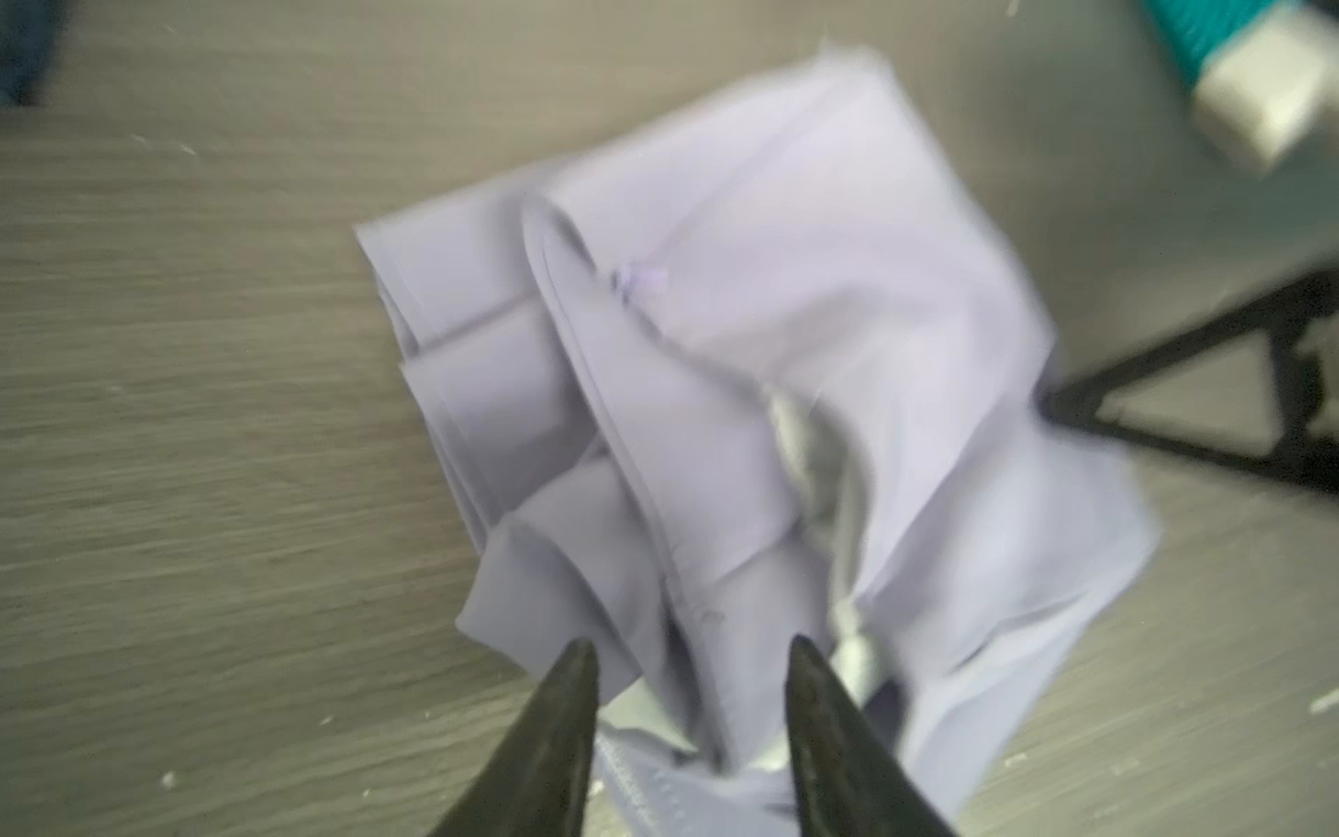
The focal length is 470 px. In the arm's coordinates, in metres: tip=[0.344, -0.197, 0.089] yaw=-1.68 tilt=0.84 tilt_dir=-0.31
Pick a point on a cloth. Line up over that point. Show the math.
Cloth: at (722, 329)
Going straight down, the gripper lands at: (655, 649)
Offset right in the picture ~ 0.022 m
Offset up in the picture ~ 0.093 m
Picture right, in the arm's axes = (cos(yaw), sin(yaw)) = (cos(-1.68), sin(-1.68)) = (-0.109, -0.994)
Picture up, in the arm's axes = (-sin(yaw), cos(yaw)) = (0.994, -0.109)
Move = offset right * picture right + offset up * picture up = 0.022 * (-0.109, -0.994) + 0.093 * (0.994, -0.109) = (0.090, -0.032) m
Target = tip + move = (0.344, -0.197) + (0.090, -0.032) = (0.434, -0.229) m
Distance to move = sqrt(0.090**2 + (-0.032)**2) = 0.096 m
Lined up before moving (within 0.02 m)? 0.096 >= 0.02, so no
